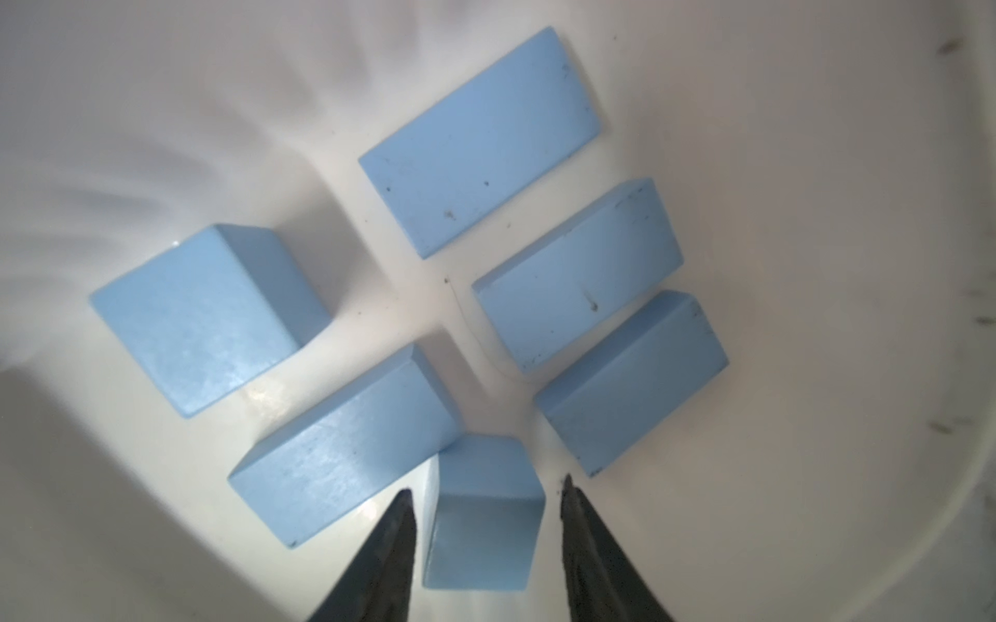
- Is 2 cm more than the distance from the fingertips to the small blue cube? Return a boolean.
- true
